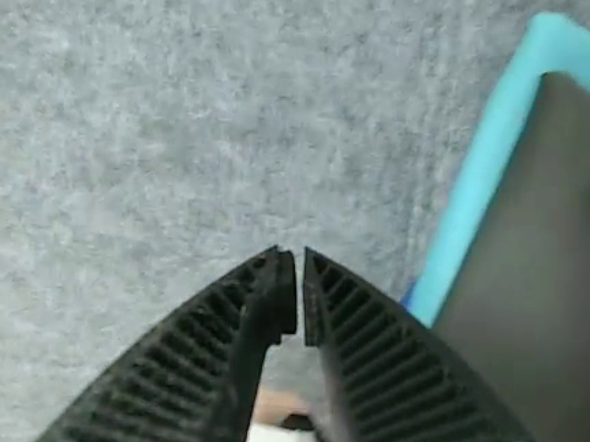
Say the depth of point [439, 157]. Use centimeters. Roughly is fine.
24 centimetres
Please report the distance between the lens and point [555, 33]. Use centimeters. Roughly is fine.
21 centimetres
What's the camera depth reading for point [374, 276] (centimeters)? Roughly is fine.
26 centimetres
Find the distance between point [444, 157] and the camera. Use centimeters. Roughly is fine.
24 centimetres
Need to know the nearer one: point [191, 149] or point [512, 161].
point [512, 161]
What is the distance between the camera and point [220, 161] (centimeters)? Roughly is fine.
25 centimetres
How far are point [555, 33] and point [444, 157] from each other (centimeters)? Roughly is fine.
6 centimetres
